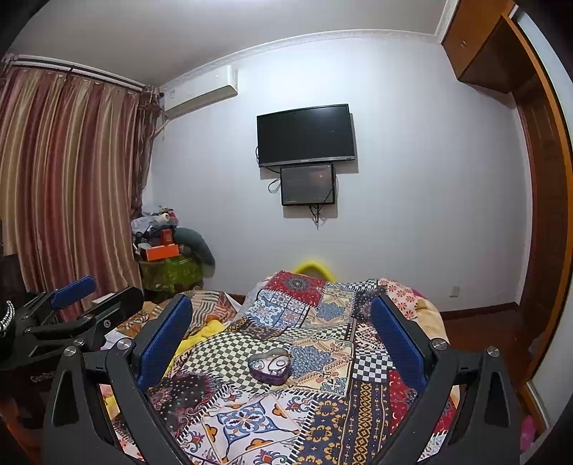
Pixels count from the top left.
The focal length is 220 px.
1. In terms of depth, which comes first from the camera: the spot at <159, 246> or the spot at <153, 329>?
The spot at <153, 329> is closest.
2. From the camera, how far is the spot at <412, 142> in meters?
The depth is 1.31 meters.
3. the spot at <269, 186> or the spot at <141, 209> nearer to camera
The spot at <269, 186> is closest.
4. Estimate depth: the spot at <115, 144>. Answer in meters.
Maybe 1.57 meters.
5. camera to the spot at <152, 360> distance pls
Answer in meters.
Approximately 0.07 meters.
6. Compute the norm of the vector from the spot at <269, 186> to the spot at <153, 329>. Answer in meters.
~1.70 meters
